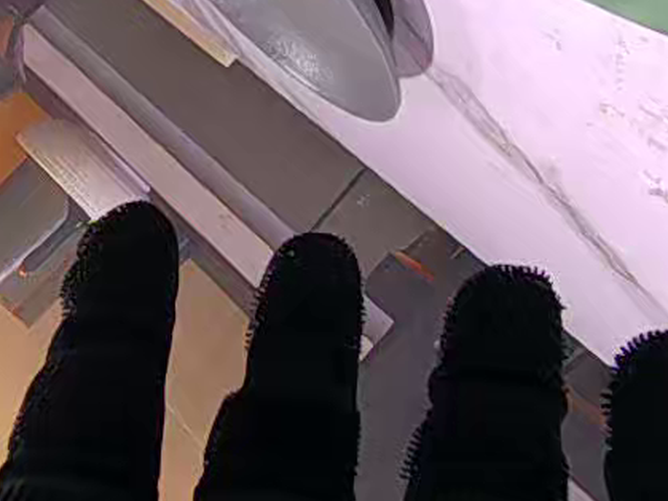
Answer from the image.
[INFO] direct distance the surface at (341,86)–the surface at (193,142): 29.5 centimetres.
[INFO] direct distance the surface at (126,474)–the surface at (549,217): 28.6 centimetres.
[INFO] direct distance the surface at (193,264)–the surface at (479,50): 37.3 centimetres.
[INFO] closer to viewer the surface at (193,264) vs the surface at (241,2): The surface at (241,2).
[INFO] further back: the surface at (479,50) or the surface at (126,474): The surface at (479,50).
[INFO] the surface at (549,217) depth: 37.2 centimetres.
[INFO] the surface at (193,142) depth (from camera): 64.5 centimetres.
